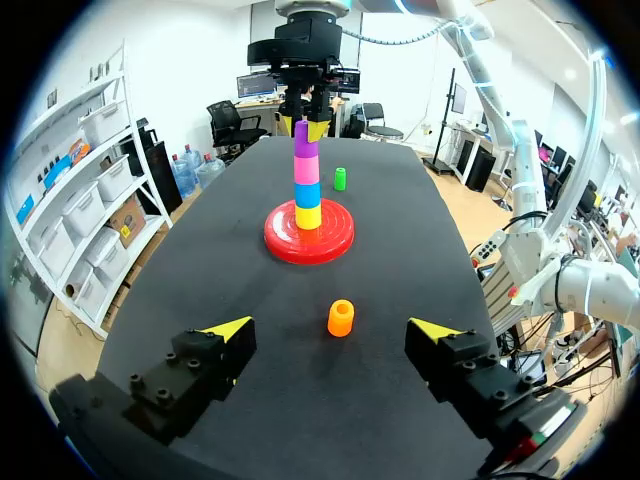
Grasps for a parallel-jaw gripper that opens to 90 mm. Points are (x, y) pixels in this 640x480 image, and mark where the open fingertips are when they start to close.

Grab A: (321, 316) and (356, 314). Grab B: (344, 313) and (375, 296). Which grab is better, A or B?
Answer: A

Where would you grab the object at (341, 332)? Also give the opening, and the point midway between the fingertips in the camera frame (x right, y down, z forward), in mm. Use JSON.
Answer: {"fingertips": [[320, 317], [359, 324]], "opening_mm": 50, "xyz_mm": [13, 97, 253]}

